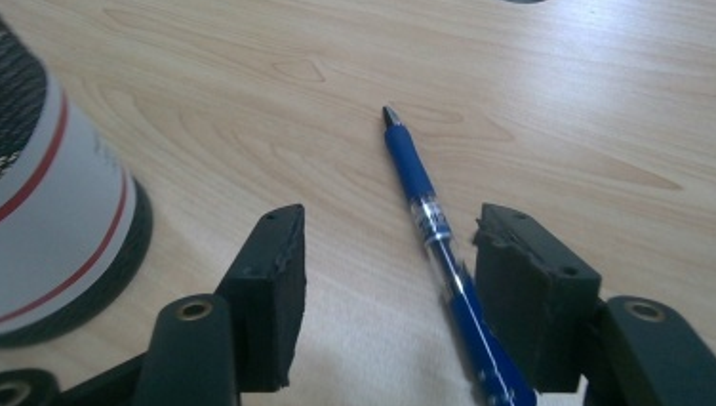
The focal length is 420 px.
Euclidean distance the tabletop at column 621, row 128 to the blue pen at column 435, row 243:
11 centimetres
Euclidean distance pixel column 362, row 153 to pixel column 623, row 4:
19 centimetres
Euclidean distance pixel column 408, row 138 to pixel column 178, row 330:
14 centimetres
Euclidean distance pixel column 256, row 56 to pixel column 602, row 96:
18 centimetres
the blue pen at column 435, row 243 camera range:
16 centimetres
